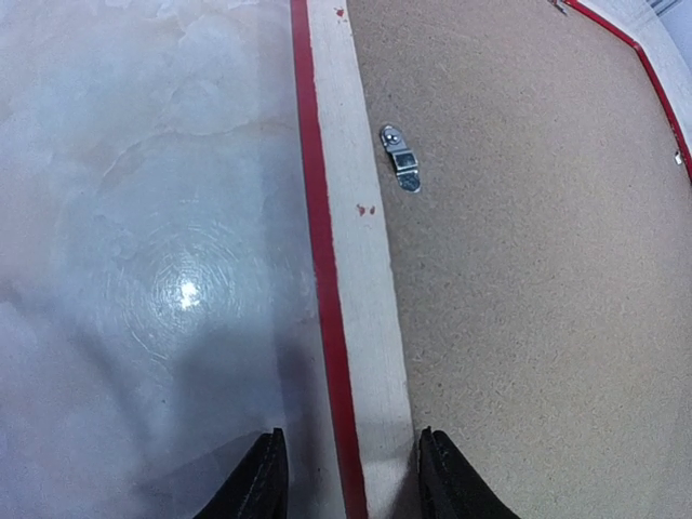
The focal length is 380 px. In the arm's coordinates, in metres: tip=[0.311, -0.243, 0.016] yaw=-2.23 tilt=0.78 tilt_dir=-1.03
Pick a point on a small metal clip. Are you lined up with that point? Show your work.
Small metal clip: pixel (404, 161)
Going straight down, the gripper lands at: (351, 449)
Offset right in the image ≈ 0.019 m
Offset up in the image ≈ 0.085 m
Image right, in the arm's axes = (cos(yaw), sin(yaw)) = (cos(-2.23), sin(-2.23)) = (-0.612, -0.790)
Image up, in the arm's axes = (-sin(yaw), cos(yaw)) = (0.790, -0.612)
Move = offset right × image right + offset up × image up = 0.019 × (-0.612, -0.790) + 0.085 × (0.790, -0.612) = (0.056, -0.067) m
Goal = tip + move = (0.311, -0.243) + (0.056, -0.067) = (0.367, -0.310) m
Distance to move = √(0.056² + (-0.067)²) = 0.087 m
Lined up (within 0.02 m)? 0.087 ≥ 0.02, so no
